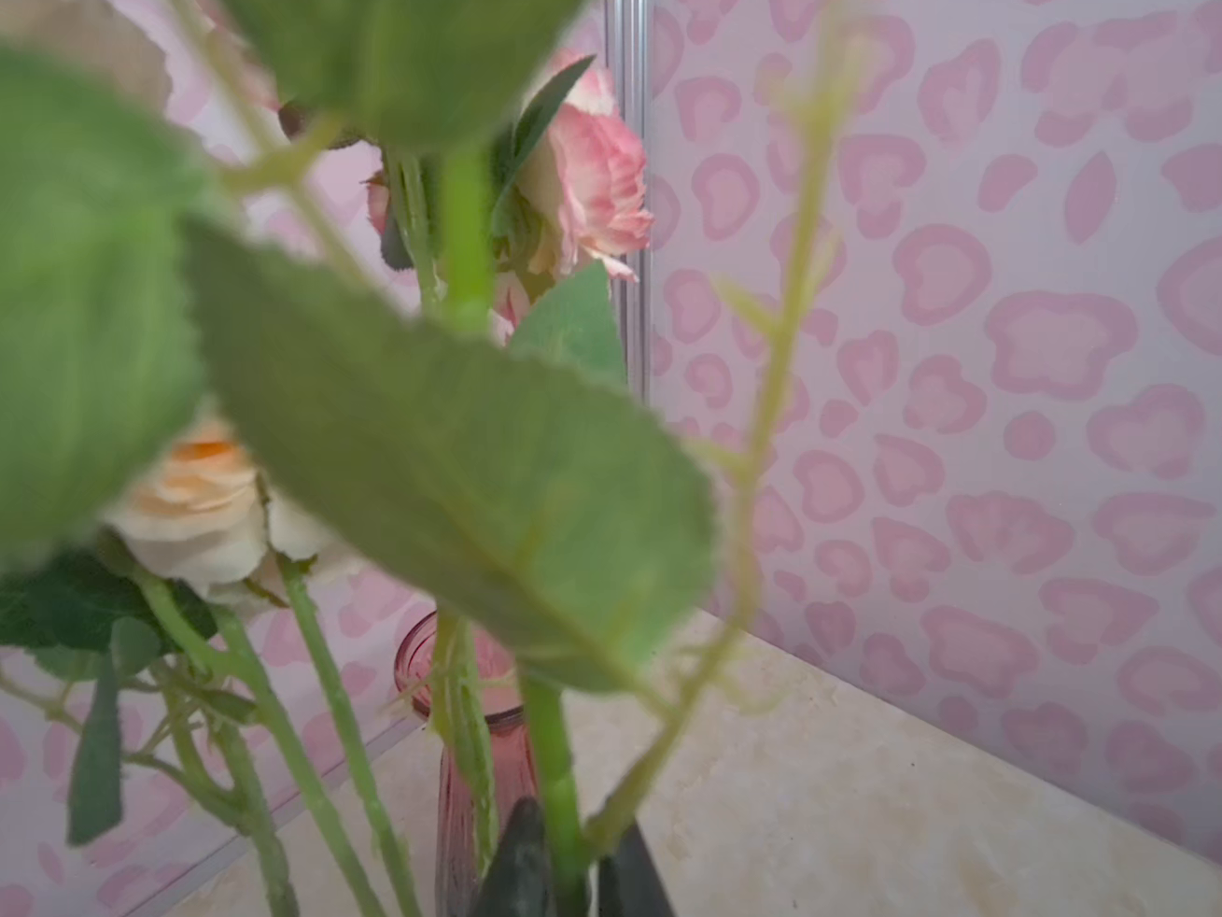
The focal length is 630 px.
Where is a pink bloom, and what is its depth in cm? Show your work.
Position in the image: (581, 179)
Opposite edges: (518, 182), (644, 168)
Span in pixels = √((644 − 518)² + (182 − 168)²) = 127 px
Actual span ≈ 3.0 cm
Depth = focal length × actual span / span in pixels = 630 × 3.0 / 127 = 14.9 cm
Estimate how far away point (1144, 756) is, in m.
0.502
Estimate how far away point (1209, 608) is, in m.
0.448
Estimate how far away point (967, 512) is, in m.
0.541
